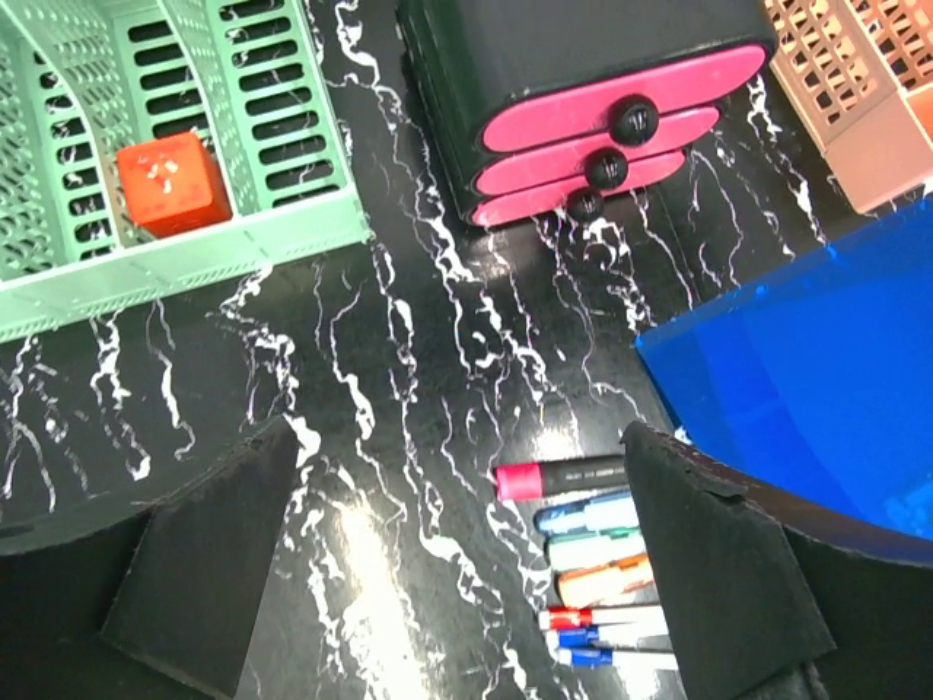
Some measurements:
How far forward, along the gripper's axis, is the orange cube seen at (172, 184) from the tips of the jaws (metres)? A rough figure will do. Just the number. 0.28
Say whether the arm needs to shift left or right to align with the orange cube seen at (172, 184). left
